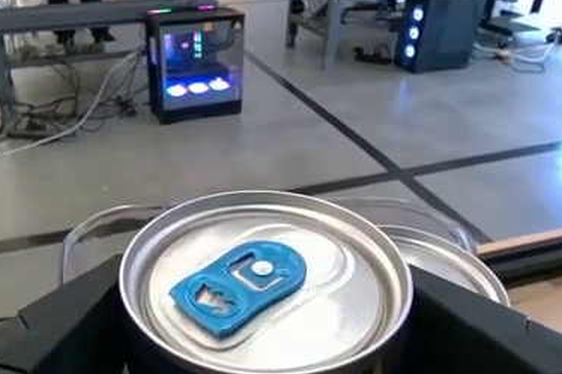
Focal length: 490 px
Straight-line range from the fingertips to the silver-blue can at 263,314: 2.9 centimeters.
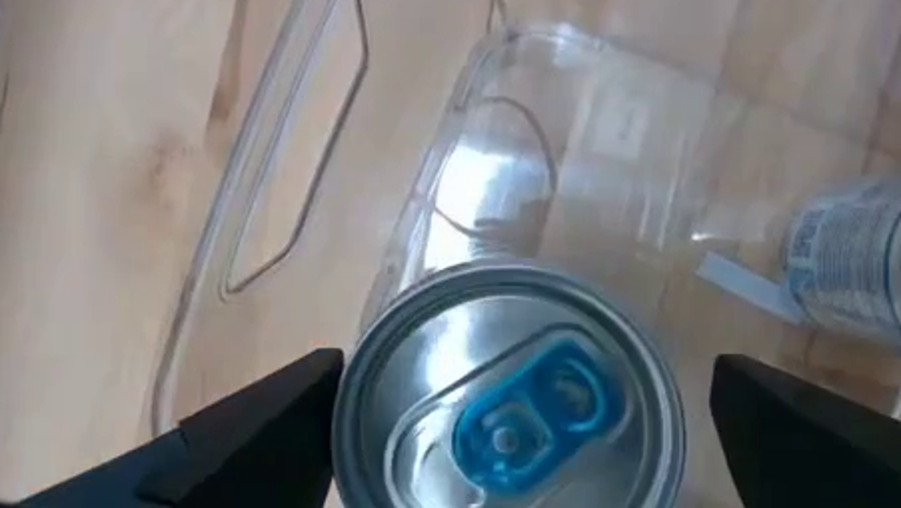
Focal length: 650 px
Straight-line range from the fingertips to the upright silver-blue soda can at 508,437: 1.5 centimeters.
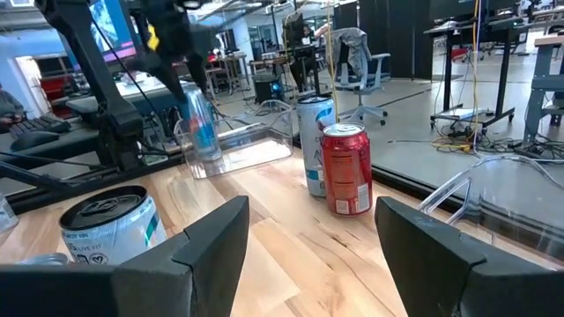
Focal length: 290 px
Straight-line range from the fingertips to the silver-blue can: 13.9 centimeters.
